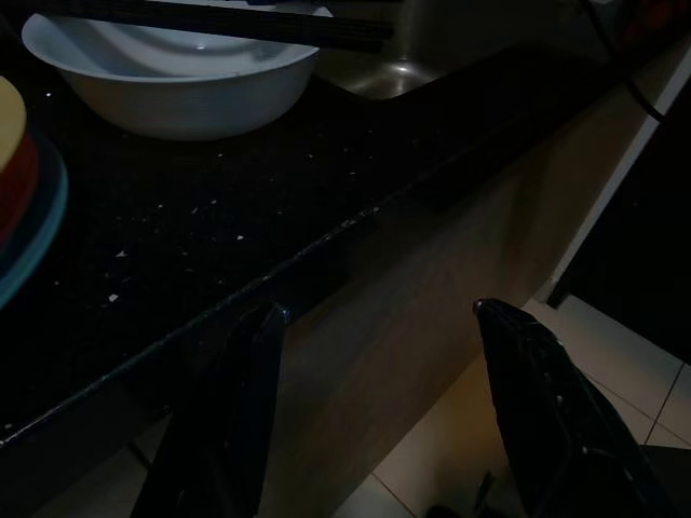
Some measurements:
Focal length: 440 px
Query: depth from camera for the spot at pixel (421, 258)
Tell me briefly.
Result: Looking through the camera, the spot at pixel (421, 258) is about 312mm away.
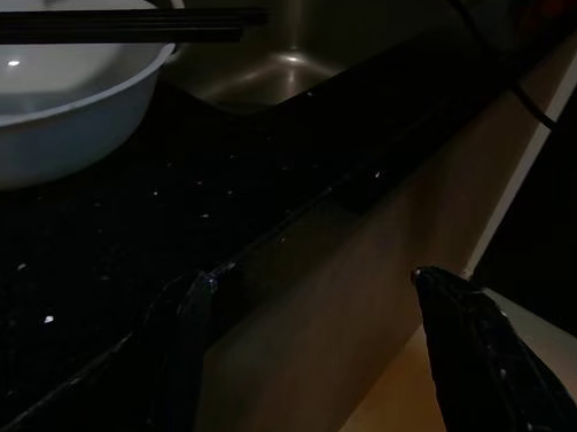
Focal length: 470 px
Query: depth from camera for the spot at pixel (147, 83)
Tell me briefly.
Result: Looking through the camera, the spot at pixel (147, 83) is about 203mm away.
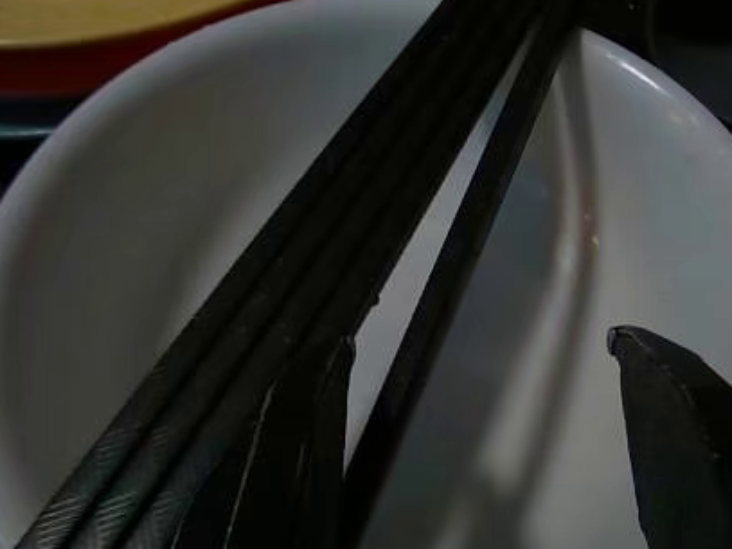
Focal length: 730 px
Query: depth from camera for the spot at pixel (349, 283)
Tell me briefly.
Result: Looking through the camera, the spot at pixel (349, 283) is about 124mm away.
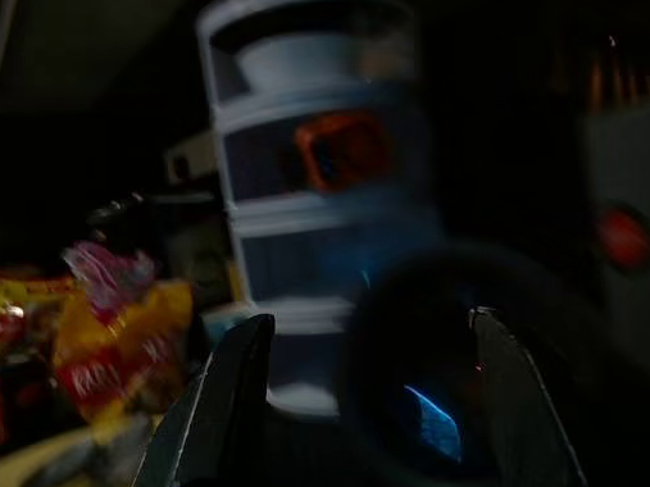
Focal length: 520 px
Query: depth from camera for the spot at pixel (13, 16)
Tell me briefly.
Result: Looking through the camera, the spot at pixel (13, 16) is about 897mm away.
